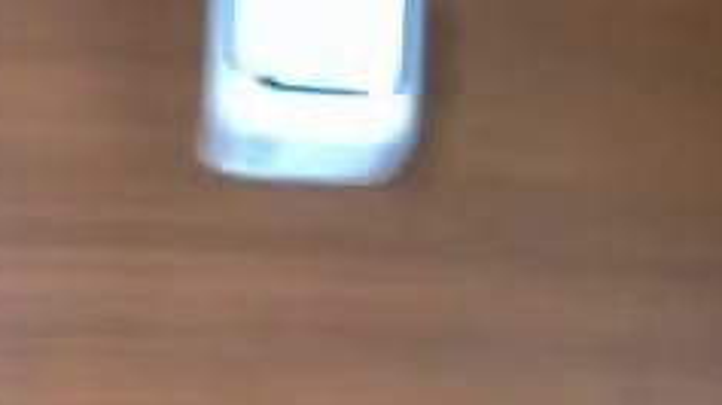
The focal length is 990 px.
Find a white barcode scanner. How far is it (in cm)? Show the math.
Position in the image: (318, 35)
Edges: (204, 34), (423, 42)
Span in the image = √((423 - 204)² + (42 - 34)²) = 219 px
Actual span ≈ 10.7 cm
Distance = focal length · actual span / span in the image = 990 · 10.7 / 219 = 48.4 cm
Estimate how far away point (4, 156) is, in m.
0.48
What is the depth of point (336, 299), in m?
0.49
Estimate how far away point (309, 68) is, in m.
0.46
